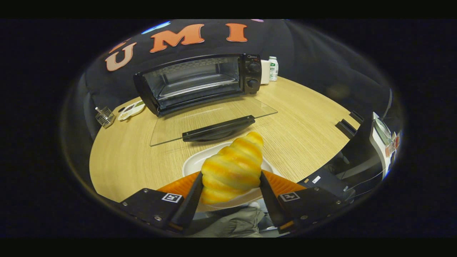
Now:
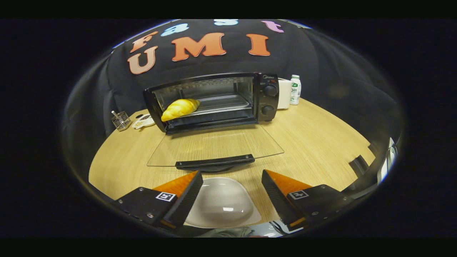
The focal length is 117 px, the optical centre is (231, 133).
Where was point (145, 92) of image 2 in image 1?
[135, 76]
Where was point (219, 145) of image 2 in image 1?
[215, 117]
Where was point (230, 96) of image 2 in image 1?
[214, 75]
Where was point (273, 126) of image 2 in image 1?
[259, 97]
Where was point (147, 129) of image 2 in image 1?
[134, 117]
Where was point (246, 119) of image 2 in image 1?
[234, 92]
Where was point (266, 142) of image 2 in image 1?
[257, 109]
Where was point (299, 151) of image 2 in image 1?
[288, 115]
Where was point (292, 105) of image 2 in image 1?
[271, 82]
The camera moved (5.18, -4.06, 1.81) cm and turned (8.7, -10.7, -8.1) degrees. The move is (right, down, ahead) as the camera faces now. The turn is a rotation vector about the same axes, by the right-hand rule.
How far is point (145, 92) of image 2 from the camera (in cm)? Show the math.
Same point in image 1: (135, 76)
Lens distortion: too large to triangulate
Depth by eye ≈ 23.1 cm
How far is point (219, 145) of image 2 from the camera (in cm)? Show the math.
Same point in image 1: (215, 117)
Lens distortion: small
Without the rotation = (215, 117) rotated by (-8.7, 10.7, 8.1) degrees = (238, 134)
Shift in x = 238 − 219 = 19 px
Pixels from centre = 238 − 231 = 7 px
Depth = (focal length × move right − pixels from centre × move ahead) / shift = (117 × 5.18 − 7 × 1.81) / 19 = (606.06 − 12.67) / 19 = 593.39 / 19 = 31.2 cm
